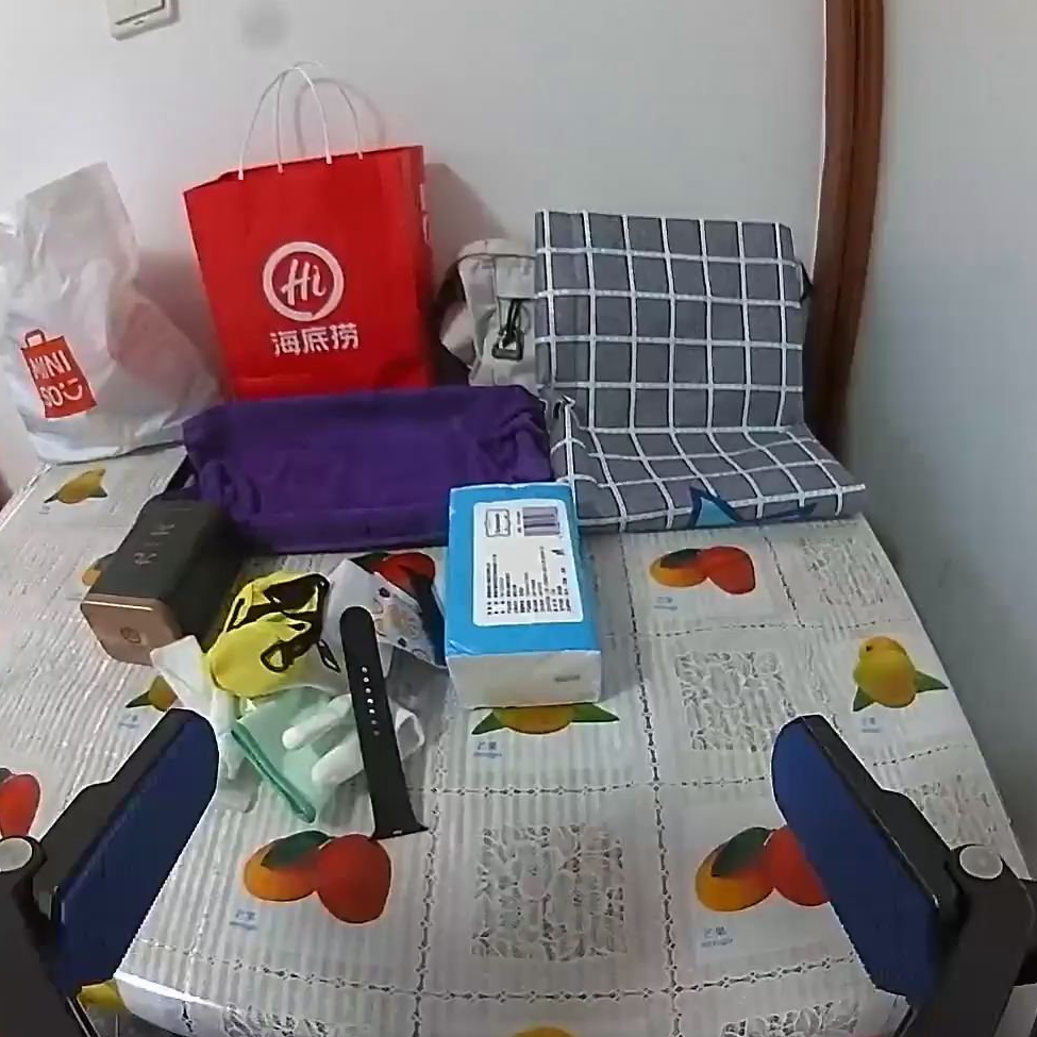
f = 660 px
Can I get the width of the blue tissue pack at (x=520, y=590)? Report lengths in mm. 90 mm
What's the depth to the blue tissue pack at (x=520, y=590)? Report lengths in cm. 39.4 cm
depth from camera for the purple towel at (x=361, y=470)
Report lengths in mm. 602 mm
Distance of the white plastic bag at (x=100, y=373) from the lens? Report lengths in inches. 22.3 in
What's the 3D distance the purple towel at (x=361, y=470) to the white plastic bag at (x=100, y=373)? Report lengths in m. 0.298 m
